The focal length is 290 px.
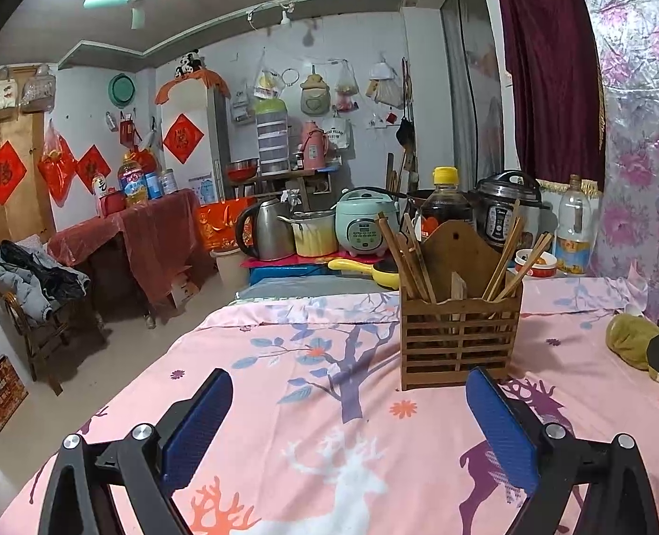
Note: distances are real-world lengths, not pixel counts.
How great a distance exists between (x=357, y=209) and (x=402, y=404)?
704mm

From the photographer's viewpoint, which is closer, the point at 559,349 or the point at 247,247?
the point at 559,349

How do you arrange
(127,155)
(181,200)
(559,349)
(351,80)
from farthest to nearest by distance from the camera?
(351,80)
(181,200)
(127,155)
(559,349)

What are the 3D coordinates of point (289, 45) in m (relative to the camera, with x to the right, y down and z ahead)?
(-0.385, -1.946, 1.977)

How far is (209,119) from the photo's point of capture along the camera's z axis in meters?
2.017

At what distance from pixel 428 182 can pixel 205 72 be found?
2.057 meters

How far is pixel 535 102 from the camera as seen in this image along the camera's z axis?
0.752m

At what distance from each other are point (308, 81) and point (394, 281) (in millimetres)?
2155

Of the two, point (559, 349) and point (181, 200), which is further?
point (181, 200)

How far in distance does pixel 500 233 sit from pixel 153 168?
281.7cm

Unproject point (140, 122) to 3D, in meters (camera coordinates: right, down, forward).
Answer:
(-1.920, -1.488, 2.213)

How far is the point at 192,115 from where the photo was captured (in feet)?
6.480

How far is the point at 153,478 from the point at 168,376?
0.411m

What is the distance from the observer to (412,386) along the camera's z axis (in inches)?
12.80

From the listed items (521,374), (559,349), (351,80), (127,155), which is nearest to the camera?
(521,374)

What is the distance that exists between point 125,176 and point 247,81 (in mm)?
1422

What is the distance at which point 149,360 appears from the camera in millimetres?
1273

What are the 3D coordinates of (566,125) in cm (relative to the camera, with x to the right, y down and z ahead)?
(73.3, -47.5, 61.0)

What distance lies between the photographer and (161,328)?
1585 millimetres

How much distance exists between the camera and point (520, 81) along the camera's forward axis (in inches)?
30.33

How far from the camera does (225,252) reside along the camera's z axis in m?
1.937

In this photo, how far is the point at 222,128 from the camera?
223.1 cm

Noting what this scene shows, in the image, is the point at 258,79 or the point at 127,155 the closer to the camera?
the point at 127,155
